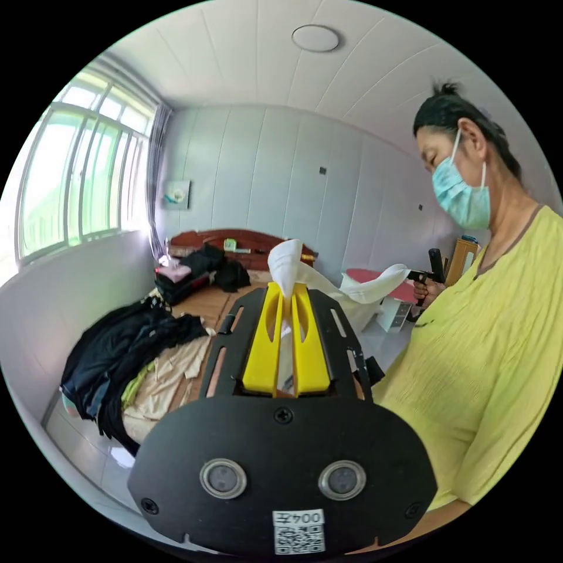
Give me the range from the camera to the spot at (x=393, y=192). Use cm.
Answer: Close to 252.7cm.
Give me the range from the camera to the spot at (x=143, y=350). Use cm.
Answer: Close to 80.5cm.
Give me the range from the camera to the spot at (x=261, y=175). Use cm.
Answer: Close to 232.7cm.
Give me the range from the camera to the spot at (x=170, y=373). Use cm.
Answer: Close to 80.8cm.
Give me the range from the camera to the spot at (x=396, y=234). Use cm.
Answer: Close to 288.3cm.
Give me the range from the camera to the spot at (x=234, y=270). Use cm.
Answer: Close to 223.7cm.
